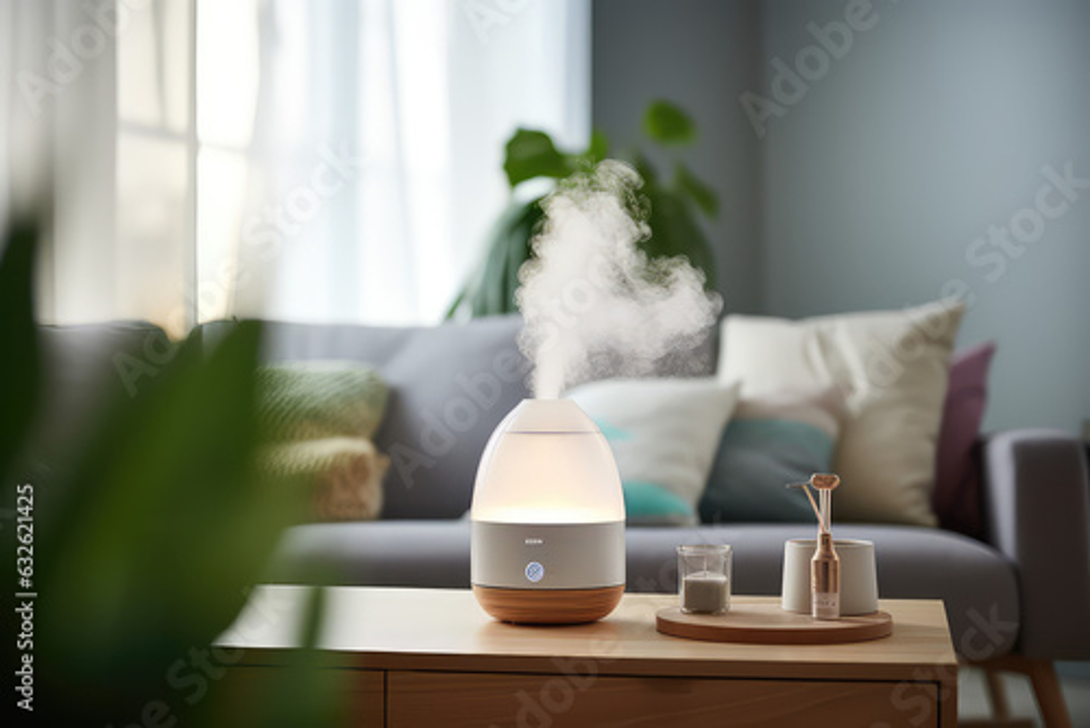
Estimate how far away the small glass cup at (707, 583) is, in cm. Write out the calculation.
Endpoints: (704, 544), (704, 614)
Actual size ≈ 7.9 cm
Size in the image = 614 − 544 = 70 px
Focal length ≈ 1230 px
Depth = focal length × actual size ÷ size in the image = 1230 × 7.9 ÷ 70 = 138.8 cm
